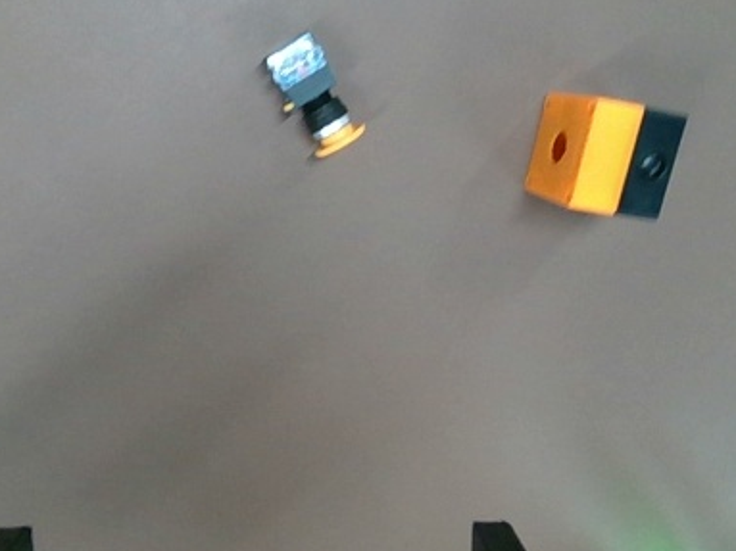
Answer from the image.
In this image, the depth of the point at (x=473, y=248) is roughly 569 millimeters.
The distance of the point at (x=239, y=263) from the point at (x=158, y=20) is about 175 millimeters.
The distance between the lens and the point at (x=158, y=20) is 475 millimeters.
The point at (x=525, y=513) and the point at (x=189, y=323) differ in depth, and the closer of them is the point at (x=189, y=323).
